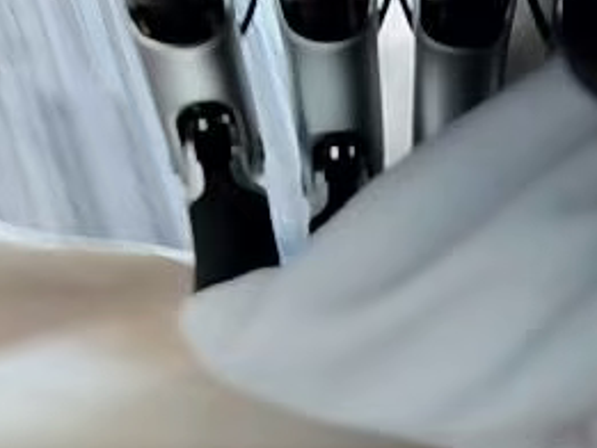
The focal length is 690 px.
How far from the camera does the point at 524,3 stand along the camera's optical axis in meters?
0.122

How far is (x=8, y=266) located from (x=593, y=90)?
0.150 m

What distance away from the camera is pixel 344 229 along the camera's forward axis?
11.0 cm

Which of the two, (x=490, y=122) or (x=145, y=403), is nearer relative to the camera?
(x=490, y=122)

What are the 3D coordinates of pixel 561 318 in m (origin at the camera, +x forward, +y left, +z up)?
(0.095, -0.038, -0.014)

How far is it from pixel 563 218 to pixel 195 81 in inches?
2.76

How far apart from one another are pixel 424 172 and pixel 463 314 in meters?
0.022

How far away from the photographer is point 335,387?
0.375 feet

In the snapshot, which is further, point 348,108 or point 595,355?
point 348,108

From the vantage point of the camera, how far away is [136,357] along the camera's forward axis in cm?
16.1

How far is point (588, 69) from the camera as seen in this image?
0.221 ft

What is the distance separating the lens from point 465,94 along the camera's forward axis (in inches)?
5.23

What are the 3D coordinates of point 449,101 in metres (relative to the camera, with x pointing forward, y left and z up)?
(0.135, -0.030, 0.024)

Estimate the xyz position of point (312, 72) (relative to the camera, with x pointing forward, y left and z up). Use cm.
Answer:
(14.2, -0.3, 3.1)

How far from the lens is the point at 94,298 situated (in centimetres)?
17.4

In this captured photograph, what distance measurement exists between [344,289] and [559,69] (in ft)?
0.152

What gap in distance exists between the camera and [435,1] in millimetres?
124

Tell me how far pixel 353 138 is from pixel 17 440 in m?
0.096

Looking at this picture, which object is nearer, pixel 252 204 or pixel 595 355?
pixel 595 355

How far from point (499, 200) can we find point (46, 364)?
113 mm

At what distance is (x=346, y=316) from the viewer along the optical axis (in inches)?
4.34
